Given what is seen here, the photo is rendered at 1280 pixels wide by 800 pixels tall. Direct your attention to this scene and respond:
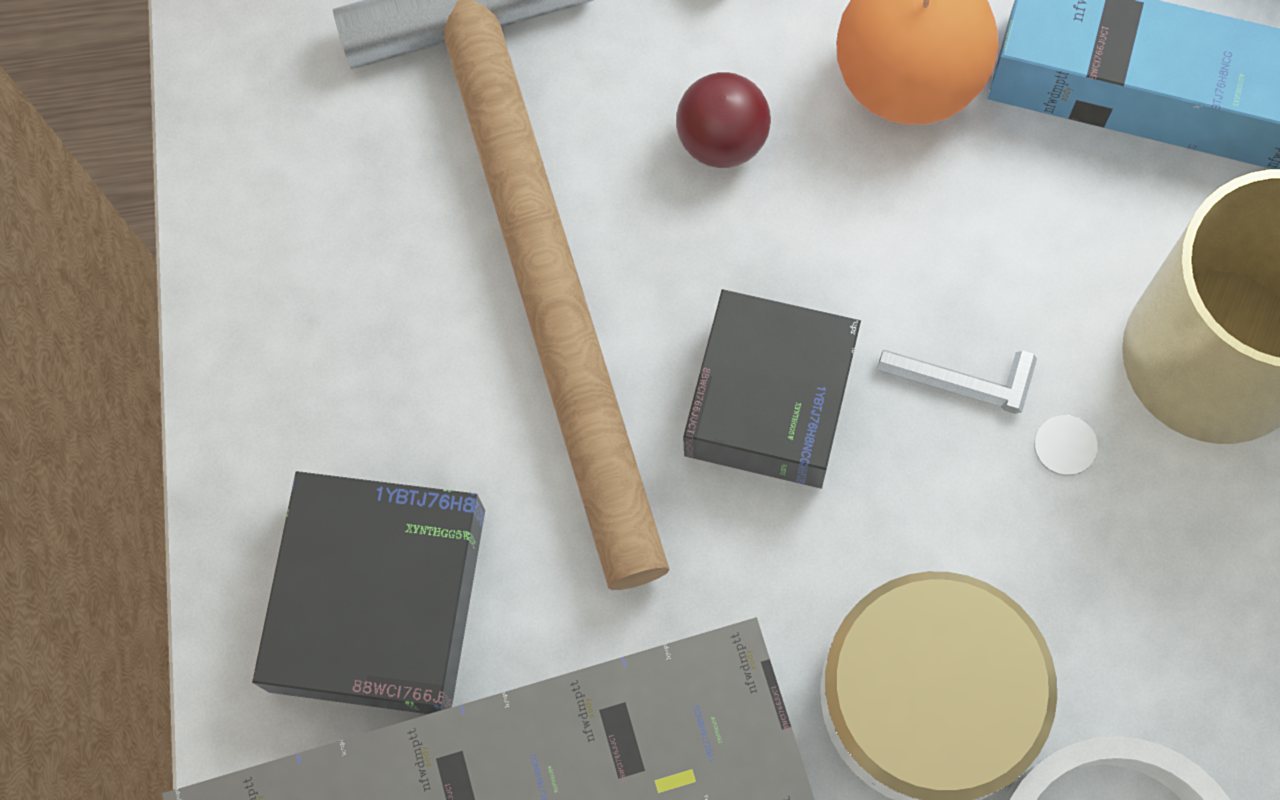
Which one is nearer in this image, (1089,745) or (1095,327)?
(1089,745)

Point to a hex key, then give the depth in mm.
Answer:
[966, 382], 688 mm

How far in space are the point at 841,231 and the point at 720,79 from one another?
0.082 meters

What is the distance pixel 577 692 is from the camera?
2.072 feet

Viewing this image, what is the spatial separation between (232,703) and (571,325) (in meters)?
0.199

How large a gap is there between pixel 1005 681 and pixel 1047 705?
17 mm

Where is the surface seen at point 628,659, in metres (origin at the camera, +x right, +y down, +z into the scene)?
(-0.004, 0.096, 0.635)

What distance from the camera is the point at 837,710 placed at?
0.624 metres

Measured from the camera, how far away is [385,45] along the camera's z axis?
73.3cm

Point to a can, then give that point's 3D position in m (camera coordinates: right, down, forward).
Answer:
(938, 688), at (0.109, 0.105, 0.624)

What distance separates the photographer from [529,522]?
0.686 m

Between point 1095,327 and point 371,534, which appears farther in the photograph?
point 1095,327

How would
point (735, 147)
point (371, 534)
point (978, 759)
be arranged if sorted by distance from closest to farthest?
point (978, 759), point (371, 534), point (735, 147)

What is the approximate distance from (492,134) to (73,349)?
74.9 centimetres

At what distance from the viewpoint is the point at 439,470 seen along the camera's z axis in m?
0.694

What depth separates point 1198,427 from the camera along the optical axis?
26.48 inches

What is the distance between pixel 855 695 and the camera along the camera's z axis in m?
0.625

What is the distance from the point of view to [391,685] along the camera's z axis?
0.640 m

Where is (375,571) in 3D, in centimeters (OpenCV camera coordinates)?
(-10.1, 6.6, 65.4)
